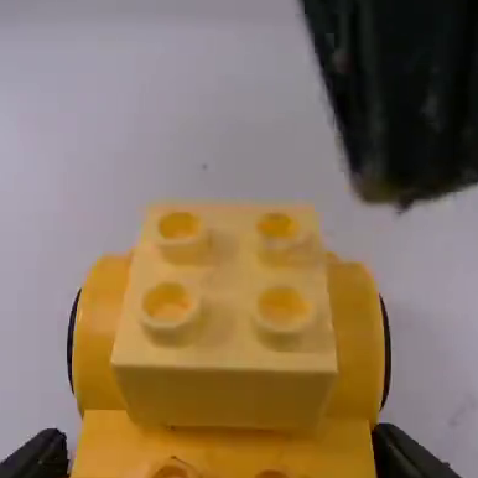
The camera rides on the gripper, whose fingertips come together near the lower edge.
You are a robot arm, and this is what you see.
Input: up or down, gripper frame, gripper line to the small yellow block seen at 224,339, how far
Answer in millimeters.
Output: 33 mm up.
